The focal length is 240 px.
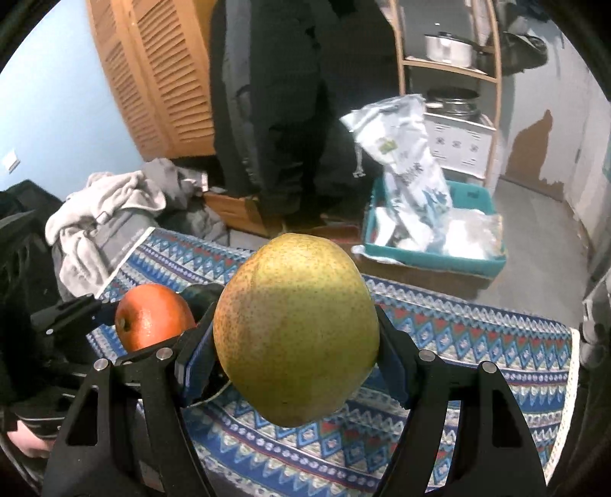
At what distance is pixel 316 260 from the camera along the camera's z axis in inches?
3.37

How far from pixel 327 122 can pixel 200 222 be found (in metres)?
0.734

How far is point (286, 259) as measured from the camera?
8.5 centimetres

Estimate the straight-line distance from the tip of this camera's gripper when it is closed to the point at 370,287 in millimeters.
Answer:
283

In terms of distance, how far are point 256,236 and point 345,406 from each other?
34.88 inches

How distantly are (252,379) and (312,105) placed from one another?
535 millimetres

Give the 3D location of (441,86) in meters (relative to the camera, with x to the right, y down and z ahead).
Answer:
(0.529, -0.584, 0.582)

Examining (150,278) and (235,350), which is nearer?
(235,350)

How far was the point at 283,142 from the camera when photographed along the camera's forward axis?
0.508 m

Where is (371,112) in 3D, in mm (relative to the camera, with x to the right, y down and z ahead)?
(155, -275, 408)

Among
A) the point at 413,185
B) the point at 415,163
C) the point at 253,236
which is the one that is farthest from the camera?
the point at 253,236

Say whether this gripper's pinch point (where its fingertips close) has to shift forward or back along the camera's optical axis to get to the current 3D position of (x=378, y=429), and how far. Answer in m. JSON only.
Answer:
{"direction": "forward", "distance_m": 0.116}

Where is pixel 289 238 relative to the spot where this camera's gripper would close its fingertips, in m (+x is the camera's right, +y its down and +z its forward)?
(-0.003, -0.040, -0.034)

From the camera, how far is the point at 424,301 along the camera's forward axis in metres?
0.340

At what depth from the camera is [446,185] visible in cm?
52.4

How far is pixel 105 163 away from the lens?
0.881 meters

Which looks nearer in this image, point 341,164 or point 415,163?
point 415,163

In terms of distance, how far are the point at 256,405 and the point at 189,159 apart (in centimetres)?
115.1

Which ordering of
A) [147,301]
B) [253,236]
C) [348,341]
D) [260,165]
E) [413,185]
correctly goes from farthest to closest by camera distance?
[253,236] > [260,165] > [413,185] > [147,301] > [348,341]

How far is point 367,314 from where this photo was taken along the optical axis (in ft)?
0.270

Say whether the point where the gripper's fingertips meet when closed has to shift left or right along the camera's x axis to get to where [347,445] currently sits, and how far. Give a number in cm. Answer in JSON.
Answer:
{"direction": "right", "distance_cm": 7.1}

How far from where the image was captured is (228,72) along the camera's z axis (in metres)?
0.456

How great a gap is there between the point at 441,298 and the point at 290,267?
1.186ft

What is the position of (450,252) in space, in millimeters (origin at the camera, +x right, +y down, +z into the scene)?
(340, 11, 437)

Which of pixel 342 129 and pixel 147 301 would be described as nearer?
pixel 147 301

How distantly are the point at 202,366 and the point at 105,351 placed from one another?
21.63 inches

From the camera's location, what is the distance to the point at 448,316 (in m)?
0.312
